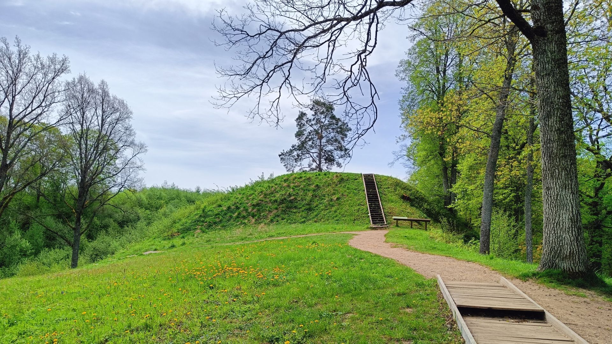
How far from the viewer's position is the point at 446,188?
86.0 feet

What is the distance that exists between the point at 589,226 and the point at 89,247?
108ft

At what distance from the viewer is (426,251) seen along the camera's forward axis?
1124 centimetres

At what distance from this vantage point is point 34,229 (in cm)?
2366

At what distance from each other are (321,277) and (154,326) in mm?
3611

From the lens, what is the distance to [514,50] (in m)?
11.5

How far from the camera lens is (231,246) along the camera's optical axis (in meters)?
14.1

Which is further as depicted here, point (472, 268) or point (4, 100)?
point (4, 100)

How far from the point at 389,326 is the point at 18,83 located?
1920 cm

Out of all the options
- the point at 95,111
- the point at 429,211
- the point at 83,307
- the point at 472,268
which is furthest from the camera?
the point at 429,211

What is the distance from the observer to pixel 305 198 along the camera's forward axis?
85.4 ft

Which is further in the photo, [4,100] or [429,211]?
[429,211]

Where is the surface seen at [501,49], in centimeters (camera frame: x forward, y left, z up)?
(1045, -671, 421)

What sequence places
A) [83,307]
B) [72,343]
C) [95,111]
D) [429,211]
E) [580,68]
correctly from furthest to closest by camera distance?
1. [429,211]
2. [95,111]
3. [580,68]
4. [83,307]
5. [72,343]

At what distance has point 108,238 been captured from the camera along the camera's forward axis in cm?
2567

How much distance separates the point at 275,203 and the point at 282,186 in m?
2.66

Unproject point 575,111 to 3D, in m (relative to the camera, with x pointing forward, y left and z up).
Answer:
(11.92, -10.55, 2.37)

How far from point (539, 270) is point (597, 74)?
9.00 m

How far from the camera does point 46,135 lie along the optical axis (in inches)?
827

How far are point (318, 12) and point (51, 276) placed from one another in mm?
11814

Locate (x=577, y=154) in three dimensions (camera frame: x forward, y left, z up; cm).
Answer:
(1325, -1181, 76)

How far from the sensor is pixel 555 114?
6.76 metres

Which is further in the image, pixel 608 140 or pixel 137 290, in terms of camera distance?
pixel 608 140
